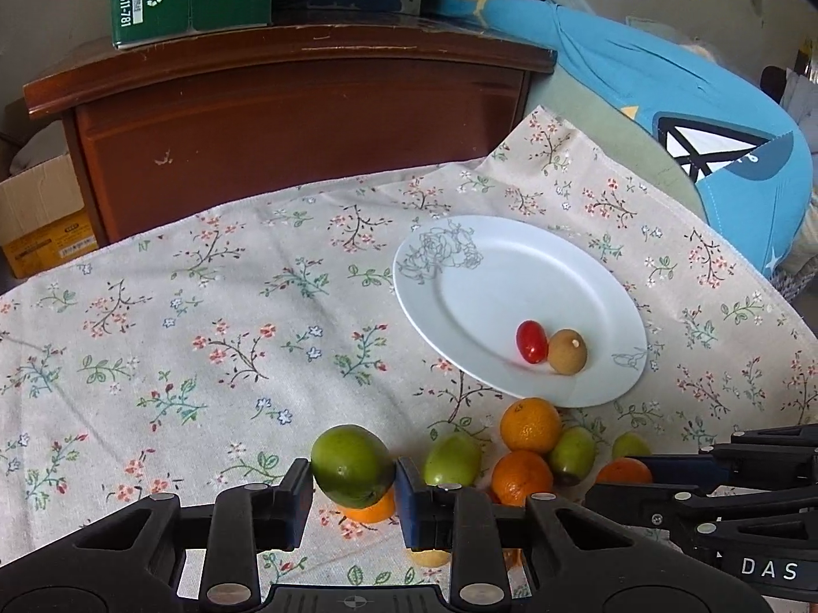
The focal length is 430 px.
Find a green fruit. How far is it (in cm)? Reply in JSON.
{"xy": [350, 464], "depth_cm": 14.0}
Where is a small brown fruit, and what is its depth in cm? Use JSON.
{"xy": [565, 347], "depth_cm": 24.6}
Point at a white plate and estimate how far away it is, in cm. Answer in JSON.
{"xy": [469, 277], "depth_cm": 31.7}
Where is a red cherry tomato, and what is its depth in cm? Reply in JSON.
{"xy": [530, 334], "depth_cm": 26.0}
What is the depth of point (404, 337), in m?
0.28
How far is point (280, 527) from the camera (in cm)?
10.4
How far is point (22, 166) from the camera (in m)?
0.42
